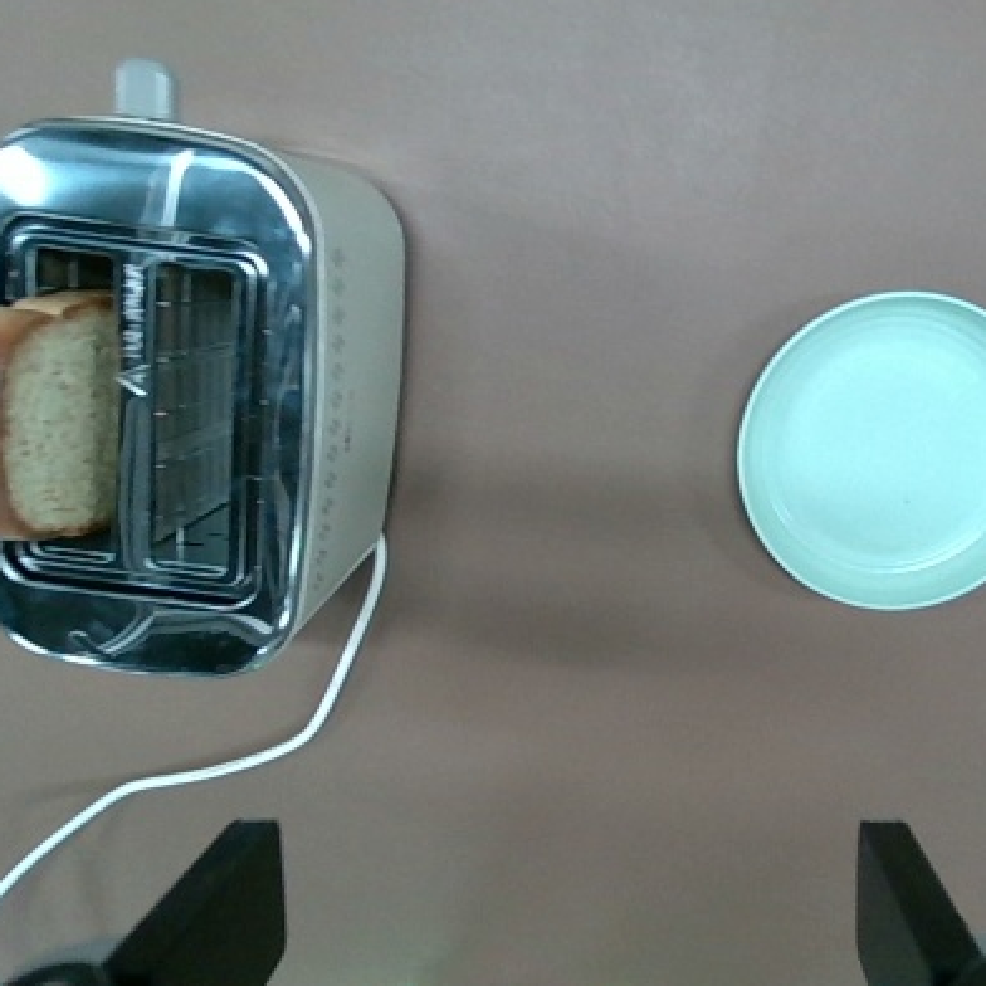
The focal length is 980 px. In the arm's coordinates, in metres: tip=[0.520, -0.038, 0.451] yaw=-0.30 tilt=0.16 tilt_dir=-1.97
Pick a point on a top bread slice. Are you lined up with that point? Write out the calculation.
Top bread slice: pixel (38, 358)
Spot straight below the gripper: (630, 393)
Offset right in the picture ≈ -0.240 m
Offset up in the picture ≈ 0.055 m
Picture right, in the arm's axes = (cos(yaw), sin(yaw)) = (cos(-0.30), sin(-0.30)) = (0.955, -0.296)
Picture up, in the arm's axes = (-sin(yaw), cos(yaw)) = (0.296, 0.955)
Move = offset right × picture right + offset up × picture up = -0.240 × (0.955, -0.296) + 0.055 × (0.296, 0.955) = (-0.213, 0.124) m
New position = tip + move = (0.520, -0.038) + (-0.213, 0.124) = (0.307, 0.086) m
Length of the move = √((-0.213)² + 0.124²) = 0.246 m
Lined up (within 0.02 m)? 0.246 ≥ 0.02, so no
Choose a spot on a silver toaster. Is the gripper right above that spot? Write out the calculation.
Silver toaster: pixel (252, 260)
Spot straight below the gripper: (630, 393)
Offset right in the picture ≈ -0.157 m
Offset up in the picture ≈ 0.091 m
Picture right, in the arm's axes = (cos(yaw), sin(yaw)) = (cos(-0.30), sin(-0.30)) = (0.955, -0.296)
Picture up, in the arm's axes = (-sin(yaw), cos(yaw)) = (0.296, 0.955)
Move = offset right × picture right + offset up × picture up = -0.157 × (0.955, -0.296) + 0.091 × (0.296, 0.955) = (-0.123, 0.133) m
New position = tip + move = (0.520, -0.038) + (-0.123, 0.133) = (0.397, 0.095) m
Length of the move = √((-0.123)² + 0.133²) = 0.181 m
Lined up (within 0.02 m)? 0.181 ≥ 0.02, so no
